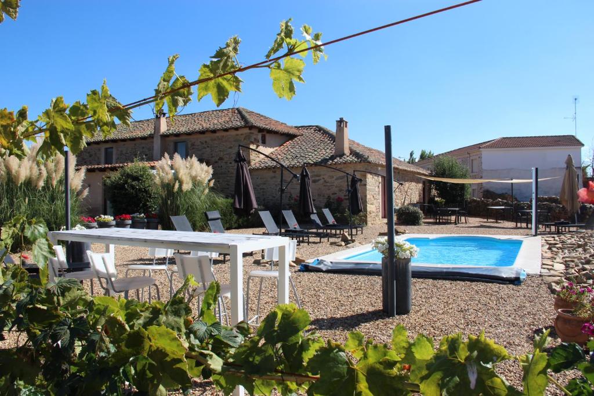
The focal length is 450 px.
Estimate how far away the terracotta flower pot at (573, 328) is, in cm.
355.7
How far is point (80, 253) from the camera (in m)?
5.94
